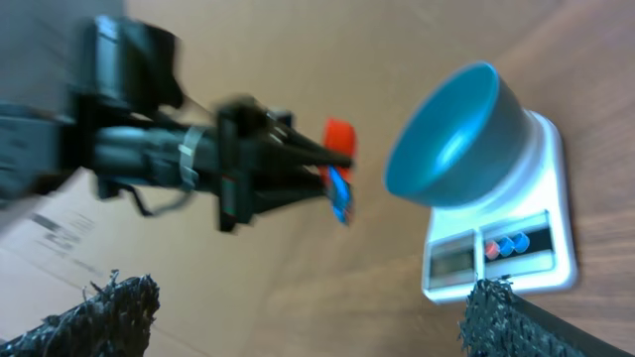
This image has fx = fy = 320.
### Which way should the camera pan to bring the scale near x=499, y=237 to the middle of the frame: left or right?
right

### Going by the picture, should the blue bowl near x=468, y=147 be shifted right or left to make it less off-centre?
left

